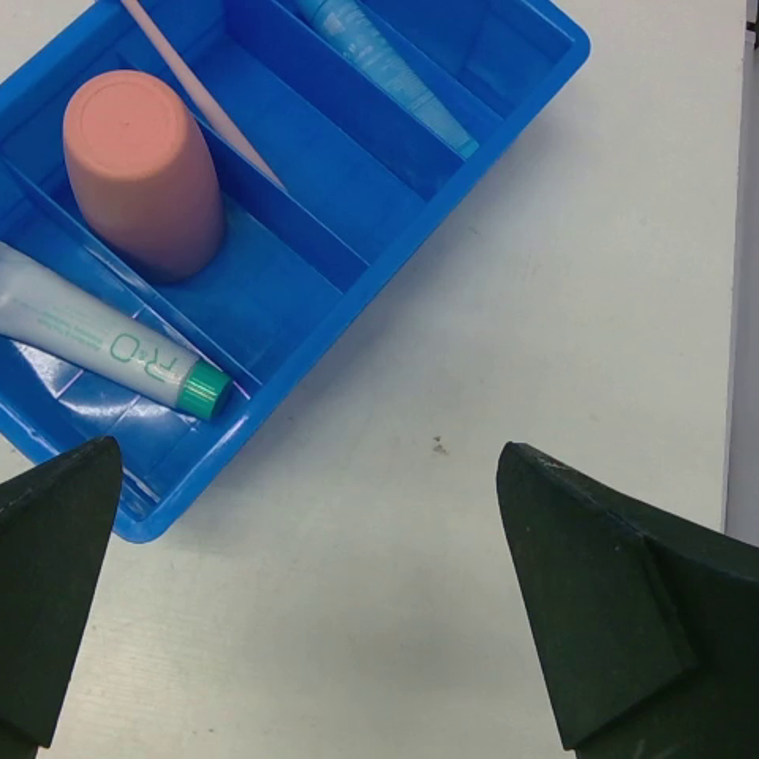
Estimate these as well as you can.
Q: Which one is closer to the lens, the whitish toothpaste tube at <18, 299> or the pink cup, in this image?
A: Of the two, the whitish toothpaste tube at <18, 299> and the pink cup, the one nearest the camera is the pink cup.
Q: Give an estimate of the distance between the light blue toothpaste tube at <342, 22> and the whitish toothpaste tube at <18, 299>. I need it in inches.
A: In the real scene, the light blue toothpaste tube at <342, 22> and the whitish toothpaste tube at <18, 299> are separated by 9.9 inches, point to point.
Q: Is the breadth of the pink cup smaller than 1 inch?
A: no
